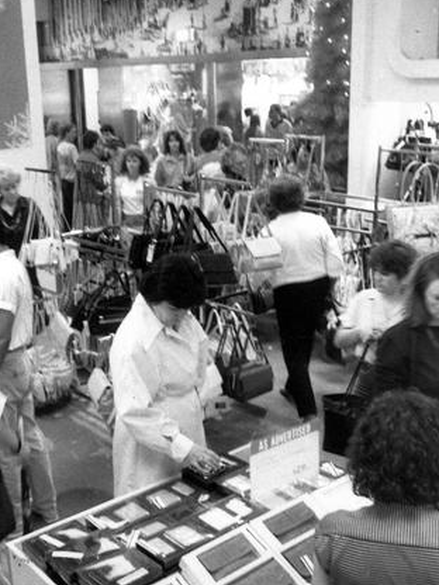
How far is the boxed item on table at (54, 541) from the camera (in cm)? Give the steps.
Edge pixels: (28, 554), (95, 530)
Physical size: about 22.2 cm
Size in the image = sqrt((95 - 28)^2 + (554 - 530)^2) = 71 px
Focal length: about 780 px
Depth = focal length * physical size / size in the image = 780 * 22.2 / 71 = 243.9 cm
